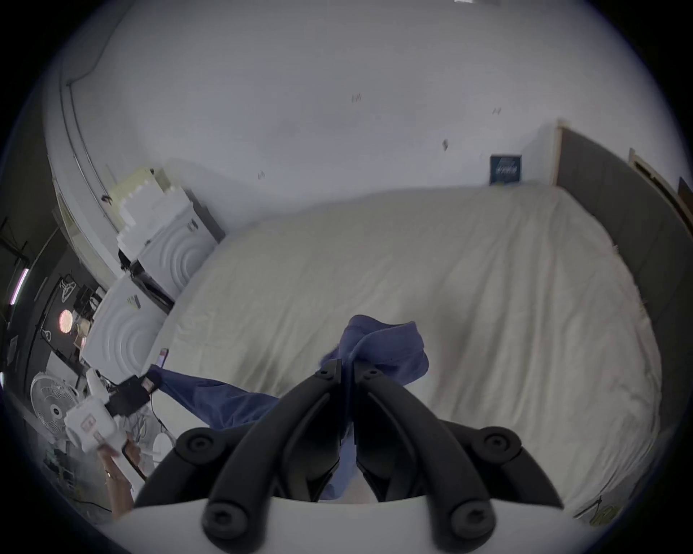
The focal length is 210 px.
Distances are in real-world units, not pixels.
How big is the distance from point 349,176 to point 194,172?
3.667 ft

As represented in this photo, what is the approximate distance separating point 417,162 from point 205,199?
145.8 centimetres

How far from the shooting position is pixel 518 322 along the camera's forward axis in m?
0.331

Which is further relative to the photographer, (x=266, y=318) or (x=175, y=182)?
(x=175, y=182)

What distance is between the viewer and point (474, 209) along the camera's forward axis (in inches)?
24.86

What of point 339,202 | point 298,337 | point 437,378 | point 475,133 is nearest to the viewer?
point 437,378

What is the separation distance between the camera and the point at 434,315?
0.427 metres

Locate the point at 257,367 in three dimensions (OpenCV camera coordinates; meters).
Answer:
(-0.234, 0.240, 0.480)

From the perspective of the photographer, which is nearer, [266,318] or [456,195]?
[266,318]

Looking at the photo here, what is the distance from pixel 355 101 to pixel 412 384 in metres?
1.027

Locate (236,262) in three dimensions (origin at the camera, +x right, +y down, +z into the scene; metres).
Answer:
(-0.546, -0.076, 0.926)

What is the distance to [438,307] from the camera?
1.426 ft

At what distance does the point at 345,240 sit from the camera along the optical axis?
2.420ft

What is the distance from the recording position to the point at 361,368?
9.7 cm

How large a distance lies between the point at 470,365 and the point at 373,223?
1.935ft

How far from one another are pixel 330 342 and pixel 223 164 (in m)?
1.249

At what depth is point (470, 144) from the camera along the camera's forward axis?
69.1cm

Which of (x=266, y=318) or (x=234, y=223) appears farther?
(x=234, y=223)

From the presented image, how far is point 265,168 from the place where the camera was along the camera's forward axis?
3.295ft

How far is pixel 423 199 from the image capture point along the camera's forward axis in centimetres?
78.7

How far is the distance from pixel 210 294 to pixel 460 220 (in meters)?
1.068

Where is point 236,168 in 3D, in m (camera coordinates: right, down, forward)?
(-0.663, -0.661, 1.021)

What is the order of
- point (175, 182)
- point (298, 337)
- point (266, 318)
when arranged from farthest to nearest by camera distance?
1. point (175, 182)
2. point (266, 318)
3. point (298, 337)
